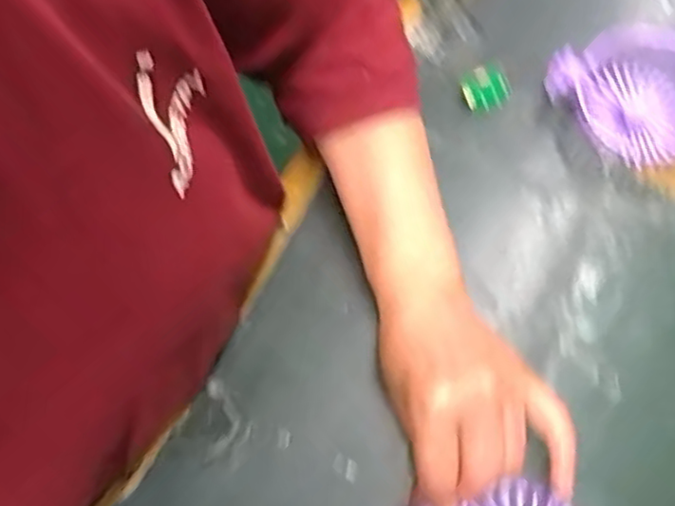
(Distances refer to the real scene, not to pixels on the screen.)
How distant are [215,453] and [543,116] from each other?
0.32 metres

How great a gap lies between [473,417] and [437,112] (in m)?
0.22

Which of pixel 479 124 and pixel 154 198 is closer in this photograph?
pixel 154 198

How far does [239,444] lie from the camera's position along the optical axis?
0.41 m

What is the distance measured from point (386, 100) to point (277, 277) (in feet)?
0.45

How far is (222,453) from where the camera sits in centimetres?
40.8

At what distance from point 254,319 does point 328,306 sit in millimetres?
49

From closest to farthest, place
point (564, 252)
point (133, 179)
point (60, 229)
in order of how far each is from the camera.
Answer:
point (60, 229) → point (133, 179) → point (564, 252)

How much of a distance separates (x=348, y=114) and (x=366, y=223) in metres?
0.07

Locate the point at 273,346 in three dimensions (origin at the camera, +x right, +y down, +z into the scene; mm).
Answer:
(-40, 60, 433)

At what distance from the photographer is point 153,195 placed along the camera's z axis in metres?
0.28

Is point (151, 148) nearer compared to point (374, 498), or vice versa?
point (151, 148)

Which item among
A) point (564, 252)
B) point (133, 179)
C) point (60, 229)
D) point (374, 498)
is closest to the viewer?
point (60, 229)

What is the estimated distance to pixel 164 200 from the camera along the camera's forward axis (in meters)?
0.29

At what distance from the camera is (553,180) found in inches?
17.69

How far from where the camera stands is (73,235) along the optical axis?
0.25m

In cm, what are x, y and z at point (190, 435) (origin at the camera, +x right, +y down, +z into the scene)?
(-8.9, 11.1, 41.4)

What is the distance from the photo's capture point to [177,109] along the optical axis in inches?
12.07

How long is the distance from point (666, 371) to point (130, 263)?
317 millimetres

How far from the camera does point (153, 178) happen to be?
11.13 inches

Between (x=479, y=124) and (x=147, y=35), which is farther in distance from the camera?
(x=479, y=124)

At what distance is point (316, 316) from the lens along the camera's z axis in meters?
0.44

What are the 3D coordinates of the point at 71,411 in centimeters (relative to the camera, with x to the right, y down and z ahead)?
(-11.1, 6.6, 28.7)
